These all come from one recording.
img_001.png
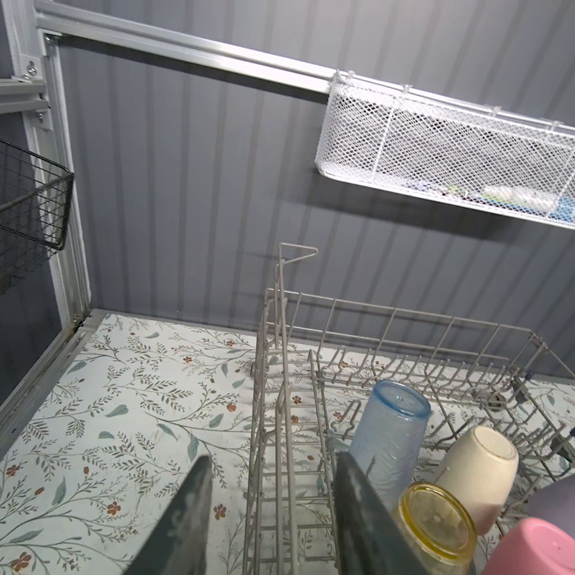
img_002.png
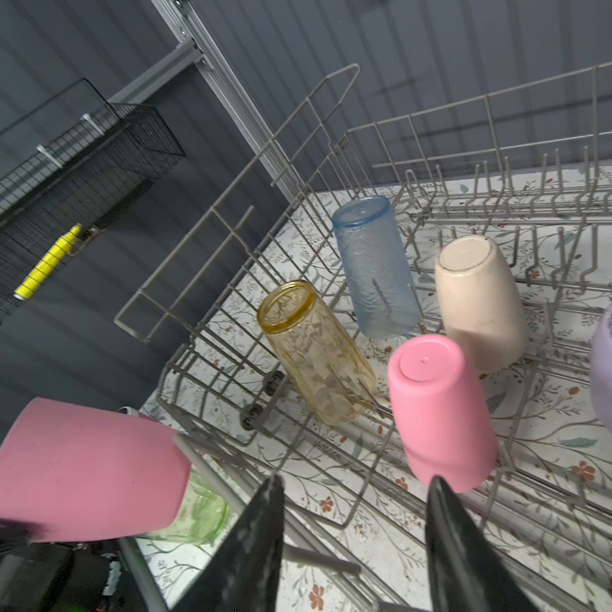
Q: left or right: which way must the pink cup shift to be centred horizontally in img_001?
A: left
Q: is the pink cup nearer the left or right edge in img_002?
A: right
